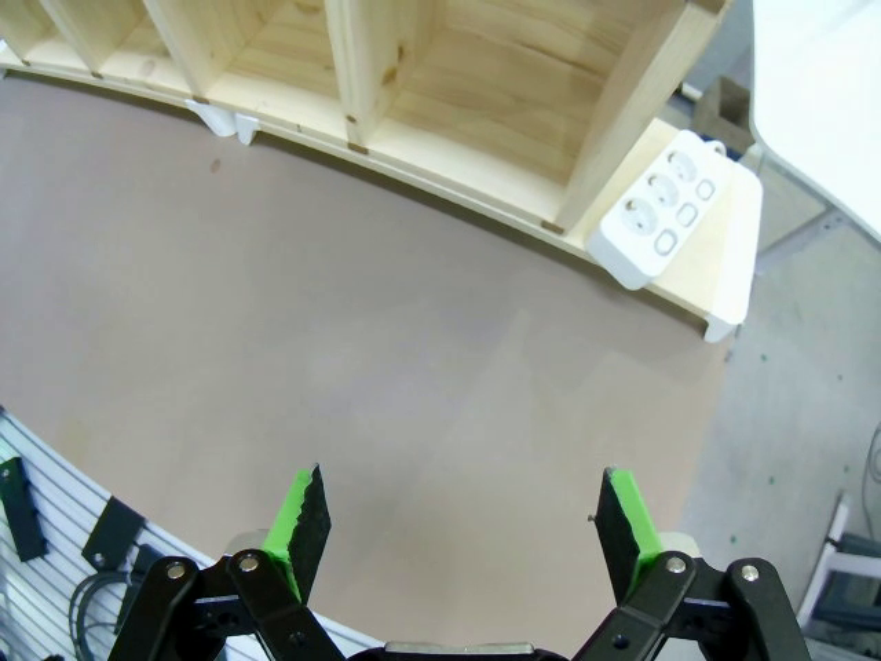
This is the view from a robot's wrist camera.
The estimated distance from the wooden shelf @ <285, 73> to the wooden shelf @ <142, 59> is 20 cm.
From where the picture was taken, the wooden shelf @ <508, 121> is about 44 cm away.
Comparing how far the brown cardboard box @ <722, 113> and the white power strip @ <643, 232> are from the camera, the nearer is the white power strip.
